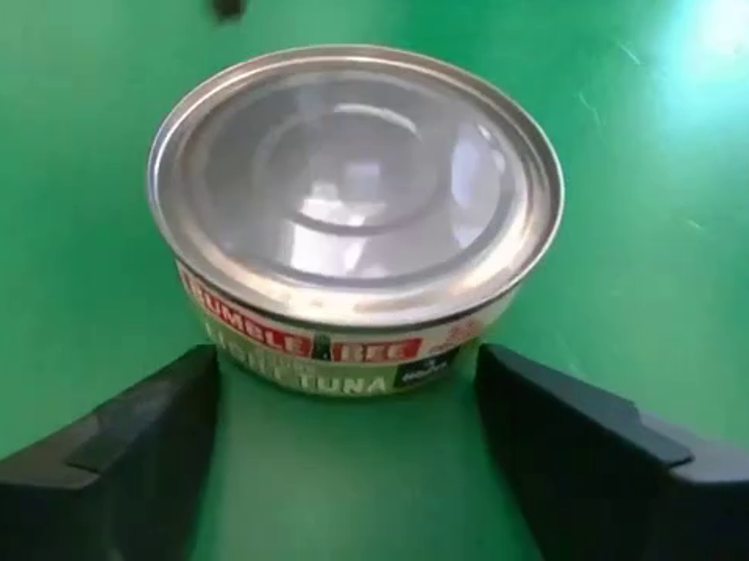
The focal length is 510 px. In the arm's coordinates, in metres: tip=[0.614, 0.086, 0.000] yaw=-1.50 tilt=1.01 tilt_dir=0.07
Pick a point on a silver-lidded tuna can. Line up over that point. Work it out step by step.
Silver-lidded tuna can: pixel (354, 203)
Where the gripper would land: (355, 366)
Gap right in the picture ≈ -0.002 m
Gap up in the picture ≈ 0.017 m
Picture right, in the arm's axes = (cos(yaw), sin(yaw)) = (cos(-1.50), sin(-1.50)) = (0.071, -0.997)
Picture up, in the arm's axes = (-sin(yaw), cos(yaw)) = (0.997, 0.071)
Move = gap right · picture right + gap up · picture up = -0.002 · (0.071, -0.997) + 0.017 · (0.997, 0.071) = (0.017, 0.003) m
Target = tip + move = (0.614, 0.086) + (0.017, 0.003) = (0.631, 0.089) m
Length of the move = √(0.017² + 0.003²) = 0.017 m
Lined up before the move (within 0.02 m)? 0.017 < 0.02, so yes
